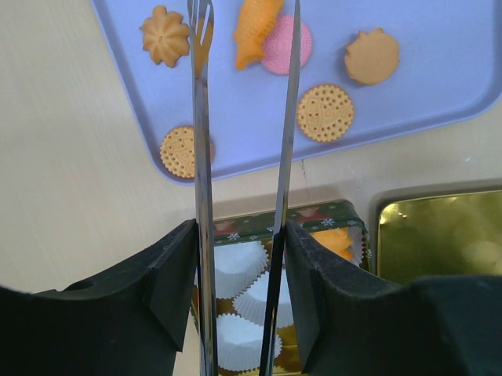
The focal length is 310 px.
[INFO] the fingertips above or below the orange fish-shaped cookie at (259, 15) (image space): Below
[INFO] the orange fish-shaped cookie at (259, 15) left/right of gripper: Right
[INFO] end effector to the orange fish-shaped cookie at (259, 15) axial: 159 millimetres
